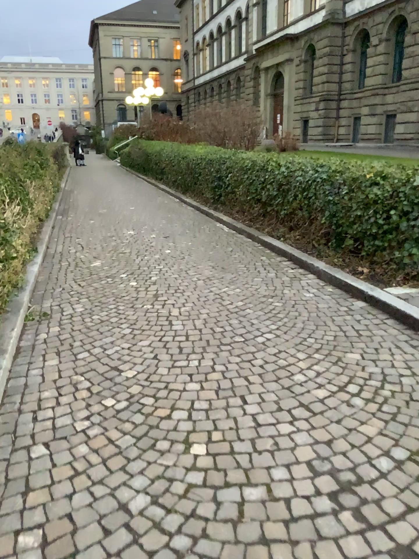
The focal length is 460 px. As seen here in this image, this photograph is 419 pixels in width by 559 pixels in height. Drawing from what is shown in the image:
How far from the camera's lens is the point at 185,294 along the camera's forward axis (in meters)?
4.42

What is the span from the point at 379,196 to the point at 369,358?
2109 mm

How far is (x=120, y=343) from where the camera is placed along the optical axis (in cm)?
346

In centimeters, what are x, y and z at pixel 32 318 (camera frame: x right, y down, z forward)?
(-150, 39, 394)

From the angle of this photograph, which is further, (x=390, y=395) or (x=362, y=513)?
(x=390, y=395)

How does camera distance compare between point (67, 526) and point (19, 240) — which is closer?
point (67, 526)

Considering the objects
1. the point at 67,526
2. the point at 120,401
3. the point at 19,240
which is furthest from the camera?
the point at 19,240

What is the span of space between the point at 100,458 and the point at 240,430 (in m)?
0.71

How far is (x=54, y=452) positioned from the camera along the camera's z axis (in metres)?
2.25

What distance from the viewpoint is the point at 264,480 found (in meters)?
2.04

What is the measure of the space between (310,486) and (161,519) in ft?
2.12

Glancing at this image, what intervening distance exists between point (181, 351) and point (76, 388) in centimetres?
79

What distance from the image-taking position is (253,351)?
3.29 metres

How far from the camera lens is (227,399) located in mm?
2684

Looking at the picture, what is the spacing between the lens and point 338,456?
2.18m

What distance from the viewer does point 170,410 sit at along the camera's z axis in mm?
2586

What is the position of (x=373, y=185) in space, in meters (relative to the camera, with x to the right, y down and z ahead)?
(1.73, -0.92, 4.86)

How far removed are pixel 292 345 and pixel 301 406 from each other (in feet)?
2.66

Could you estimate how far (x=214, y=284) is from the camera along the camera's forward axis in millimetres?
4699

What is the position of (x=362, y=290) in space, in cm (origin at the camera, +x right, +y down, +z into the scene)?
(145, 16, 436)

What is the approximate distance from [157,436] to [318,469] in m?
0.81

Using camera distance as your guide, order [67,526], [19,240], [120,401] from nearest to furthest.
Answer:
[67,526] → [120,401] → [19,240]
